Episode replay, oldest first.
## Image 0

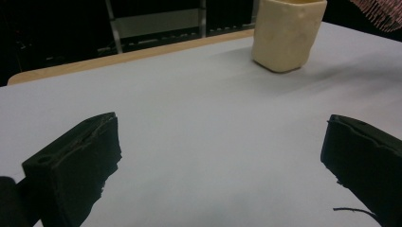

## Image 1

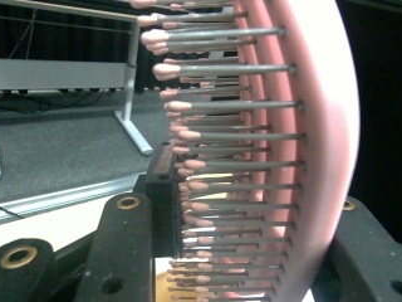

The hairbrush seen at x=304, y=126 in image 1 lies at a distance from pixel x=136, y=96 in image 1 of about 220.1 cm.
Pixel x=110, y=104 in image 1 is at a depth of 193.8 cm.
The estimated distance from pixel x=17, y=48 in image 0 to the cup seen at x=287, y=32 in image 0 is 149.0 cm.
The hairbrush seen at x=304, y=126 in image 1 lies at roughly 5.7 cm from the camera.
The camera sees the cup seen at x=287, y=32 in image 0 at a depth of 31.2 cm.
